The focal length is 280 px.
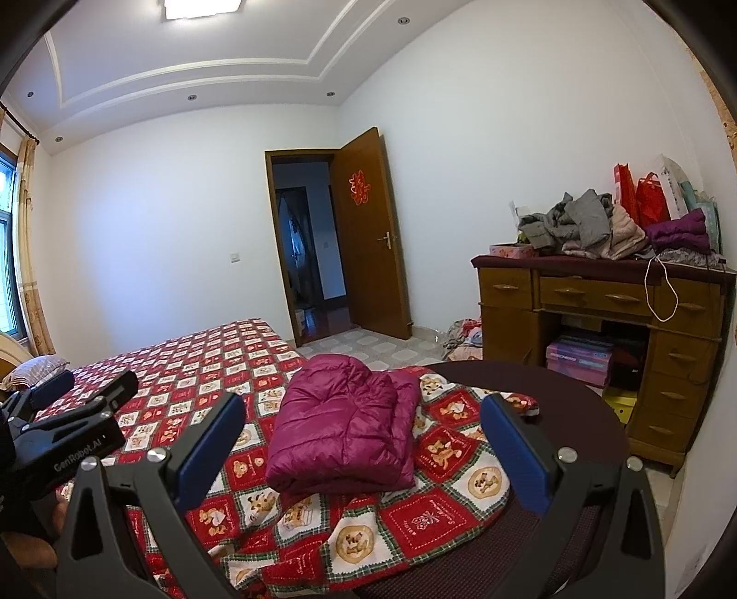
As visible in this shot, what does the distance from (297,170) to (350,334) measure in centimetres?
210.1

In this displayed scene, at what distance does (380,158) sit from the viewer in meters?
2.260

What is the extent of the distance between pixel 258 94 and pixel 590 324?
3287mm

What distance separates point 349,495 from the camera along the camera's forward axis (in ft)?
1.016

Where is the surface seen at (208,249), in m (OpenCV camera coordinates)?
(-1.419, -0.606, 2.313)

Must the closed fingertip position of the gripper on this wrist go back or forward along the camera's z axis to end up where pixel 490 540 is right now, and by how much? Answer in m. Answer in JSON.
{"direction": "forward", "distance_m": 0.077}

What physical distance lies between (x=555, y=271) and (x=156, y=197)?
298.8 centimetres

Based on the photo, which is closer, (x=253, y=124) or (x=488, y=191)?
(x=488, y=191)

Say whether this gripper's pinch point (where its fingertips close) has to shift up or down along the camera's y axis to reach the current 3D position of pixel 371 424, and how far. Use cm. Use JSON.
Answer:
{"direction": "down", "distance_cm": 11.0}

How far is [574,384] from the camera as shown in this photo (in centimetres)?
42.6

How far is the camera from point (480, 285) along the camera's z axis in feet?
3.872

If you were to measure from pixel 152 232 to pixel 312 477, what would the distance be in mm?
2673

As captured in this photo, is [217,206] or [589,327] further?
[217,206]

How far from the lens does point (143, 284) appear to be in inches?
78.62

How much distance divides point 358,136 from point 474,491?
122.15 inches

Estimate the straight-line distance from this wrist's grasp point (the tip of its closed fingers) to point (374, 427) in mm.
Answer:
248

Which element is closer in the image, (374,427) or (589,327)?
(374,427)

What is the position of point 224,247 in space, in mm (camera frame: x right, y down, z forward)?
(-1286, -631, 2398)

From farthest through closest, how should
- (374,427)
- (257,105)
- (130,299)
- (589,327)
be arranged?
(257,105) > (130,299) > (589,327) > (374,427)

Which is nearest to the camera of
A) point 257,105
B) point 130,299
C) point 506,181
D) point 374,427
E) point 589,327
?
point 374,427

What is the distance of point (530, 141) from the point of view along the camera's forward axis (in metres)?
1.144

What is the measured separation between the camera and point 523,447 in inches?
2.98

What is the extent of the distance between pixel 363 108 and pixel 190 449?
3.153 m

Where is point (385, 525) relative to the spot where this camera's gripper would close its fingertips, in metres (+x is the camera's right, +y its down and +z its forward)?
(0.028, 0.205, 0.125)

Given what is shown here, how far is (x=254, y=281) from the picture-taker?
259.1cm

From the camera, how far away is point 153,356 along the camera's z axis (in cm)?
122.1

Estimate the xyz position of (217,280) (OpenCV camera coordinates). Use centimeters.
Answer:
(-134.1, -31.5, 239.9)
